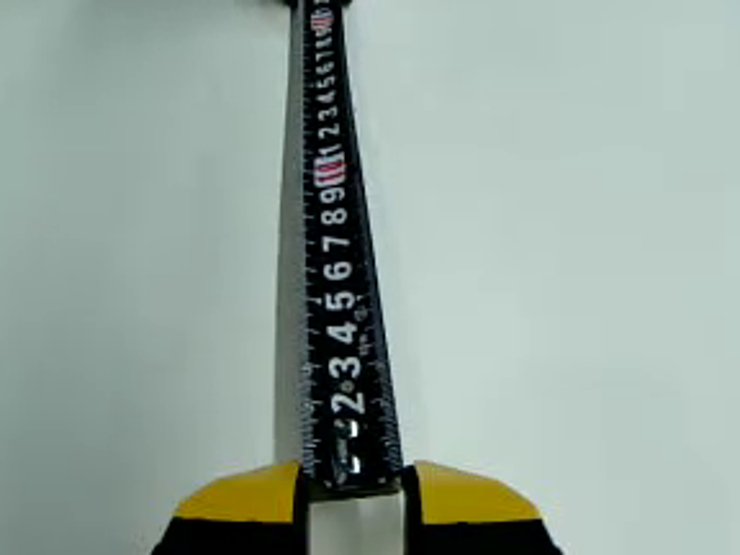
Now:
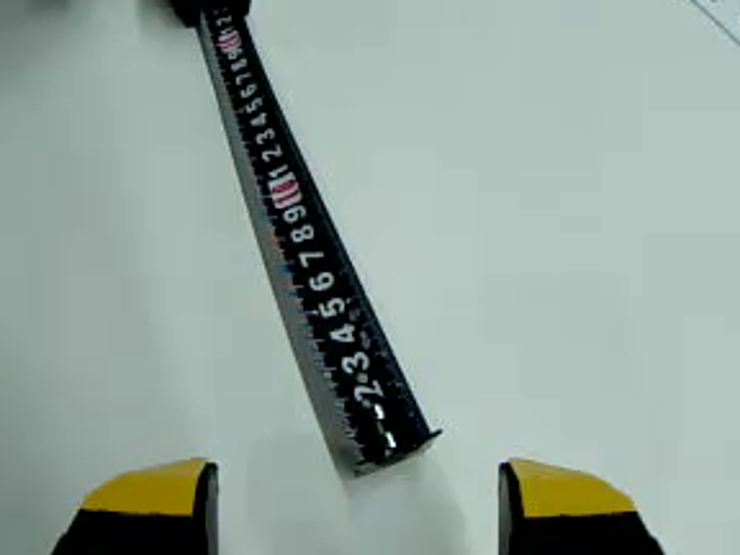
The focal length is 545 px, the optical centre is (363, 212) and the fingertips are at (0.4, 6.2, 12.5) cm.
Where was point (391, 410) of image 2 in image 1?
[366, 431]
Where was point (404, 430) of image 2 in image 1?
[372, 457]
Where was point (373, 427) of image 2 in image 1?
[335, 444]
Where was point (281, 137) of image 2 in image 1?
[342, 117]
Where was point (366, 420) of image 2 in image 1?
[331, 433]
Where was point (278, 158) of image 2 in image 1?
[334, 136]
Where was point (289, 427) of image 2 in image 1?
[245, 415]
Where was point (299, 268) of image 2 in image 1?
[317, 251]
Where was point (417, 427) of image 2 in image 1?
[388, 458]
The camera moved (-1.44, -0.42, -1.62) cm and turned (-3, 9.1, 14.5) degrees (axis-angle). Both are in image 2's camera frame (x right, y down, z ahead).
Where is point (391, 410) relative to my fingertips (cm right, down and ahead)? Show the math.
In image 1: (366, 431)
Lens distortion: small
Without the rotation = (366, 431) rotated by (3, -9.1, -14.5) degrees = (331, 403)
Shift in x = 331 - 391 = -60 px
Pixels from centre = 331 - 363 = -32 px
Depth = (focal length * move right - pixels from centre * move ahead) / shift = (545 * (-1.44) - (-32) * (-1.62)) / (-60) = (-784.8 - 51.84) / (-60) = -836.64 / (-60) = 13.9 cm
Right of the camera: about 0.8 cm
Down from the camera: about 5.3 cm
Offset = (right, down, depth) - fingertips = (0.8, 5.3, 13.9) - (0.4, 6.2, 12.5) = (0.4, -0.9, 1.4) cm
Between the fingers? maybe
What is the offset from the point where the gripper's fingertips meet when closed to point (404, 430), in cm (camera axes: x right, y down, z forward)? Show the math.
In image 1: (372, 457)
Lens distortion: large, but it mostly cancels out here
Without the rotation = (372, 457) rotated by (3, -9.1, -14.5) degrees = (343, 425)
Shift in x = 343 - 404 = -61 px
Pixels from centre = 343 - 363 = -20 px
Depth = (focal length * move right - pixels from centre * move ahead) / shift = (545 * (-1.44) - (-20) * (-1.62)) / (-61) = (-784.8 - 32.4) / (-61) = -817.2 / (-61) = 13.4 cm
Right of the camera: about 1.1 cm
Down from the camera: about 5.7 cm
Offset = (right, down, depth) - fingertips = (1.1, 5.7, 13.4) - (0.4, 6.2, 12.5) = (0.7, -0.5, 0.9) cm
Between the fingers? maybe
